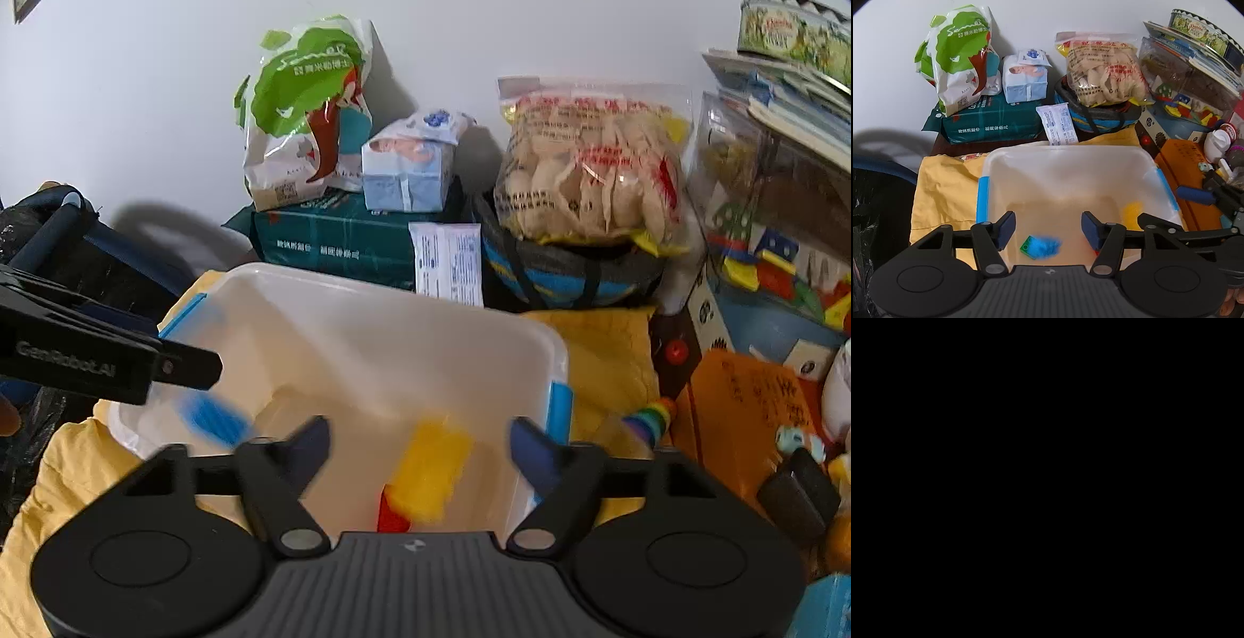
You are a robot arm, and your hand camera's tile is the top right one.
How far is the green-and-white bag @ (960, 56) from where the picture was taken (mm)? Its depth is about 319 millimetres.
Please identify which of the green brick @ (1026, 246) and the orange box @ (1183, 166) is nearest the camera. The green brick is nearer the lens.
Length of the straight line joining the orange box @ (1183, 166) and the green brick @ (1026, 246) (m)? That's roughly 0.410 metres.
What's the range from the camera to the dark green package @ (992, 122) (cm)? About 43.4 centimetres.
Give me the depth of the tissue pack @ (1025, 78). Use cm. Depth: 38.3 centimetres.
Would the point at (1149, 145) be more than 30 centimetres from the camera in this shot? yes
